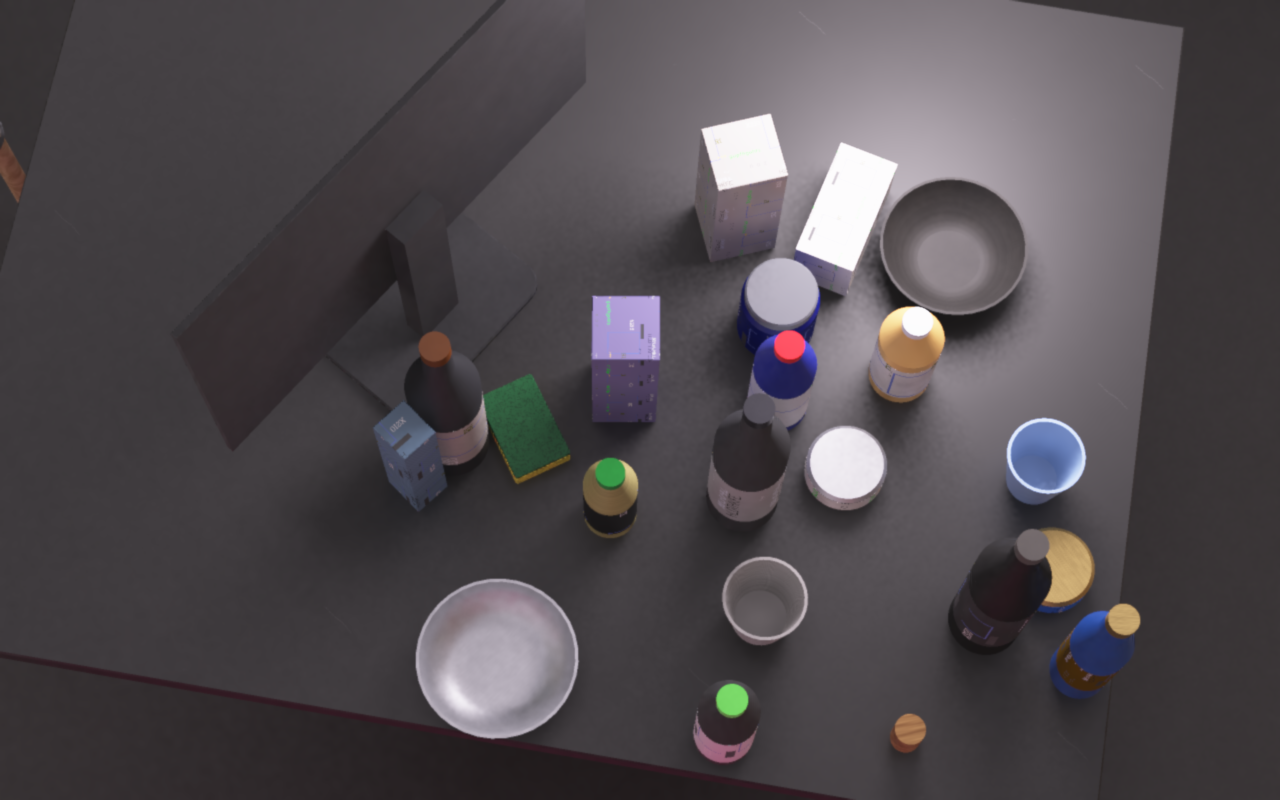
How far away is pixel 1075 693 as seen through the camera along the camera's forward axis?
245.1 centimetres

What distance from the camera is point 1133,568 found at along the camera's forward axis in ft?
11.317

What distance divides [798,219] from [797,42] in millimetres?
216

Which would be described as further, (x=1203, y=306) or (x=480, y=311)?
(x=1203, y=306)

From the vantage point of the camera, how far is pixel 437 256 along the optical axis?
2.424 metres

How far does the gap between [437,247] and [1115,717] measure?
144.1 centimetres

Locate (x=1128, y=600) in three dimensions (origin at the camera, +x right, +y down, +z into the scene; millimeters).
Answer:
(700, 287, 3434)

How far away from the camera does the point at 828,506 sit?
2528mm

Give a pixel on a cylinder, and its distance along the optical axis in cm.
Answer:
(907, 733), 241.2 cm

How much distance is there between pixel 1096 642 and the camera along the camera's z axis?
2.314 metres

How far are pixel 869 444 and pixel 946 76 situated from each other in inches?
18.01

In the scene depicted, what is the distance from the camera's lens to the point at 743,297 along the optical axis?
251.1 cm

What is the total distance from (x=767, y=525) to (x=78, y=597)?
2.370ft

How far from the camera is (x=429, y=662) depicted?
245.1 centimetres

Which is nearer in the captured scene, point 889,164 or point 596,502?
point 596,502

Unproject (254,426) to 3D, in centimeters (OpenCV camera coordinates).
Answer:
(-38.6, 2.7, 239.9)

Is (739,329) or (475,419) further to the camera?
(739,329)

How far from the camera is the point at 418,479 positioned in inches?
95.74
